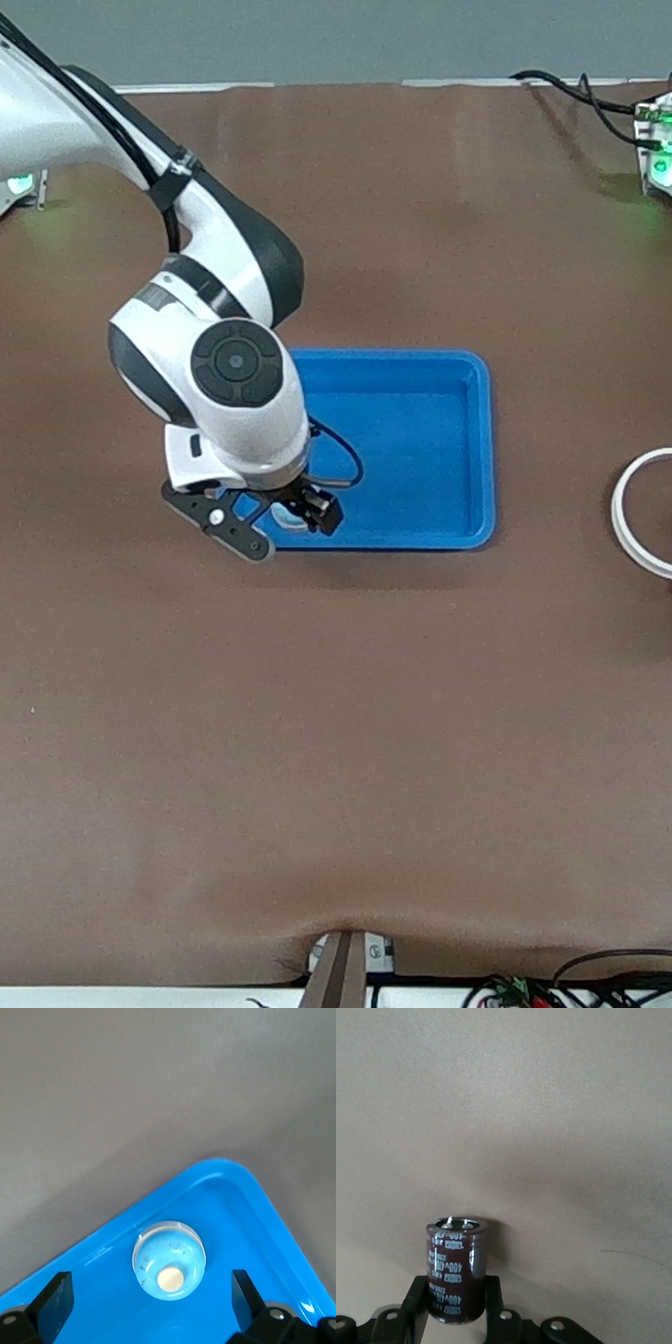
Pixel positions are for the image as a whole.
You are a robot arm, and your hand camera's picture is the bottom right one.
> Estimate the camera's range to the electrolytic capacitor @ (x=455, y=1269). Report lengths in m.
0.14 metres
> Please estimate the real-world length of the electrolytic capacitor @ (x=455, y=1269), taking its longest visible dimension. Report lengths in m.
0.05 metres
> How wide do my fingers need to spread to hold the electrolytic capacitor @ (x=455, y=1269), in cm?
3 centimetres
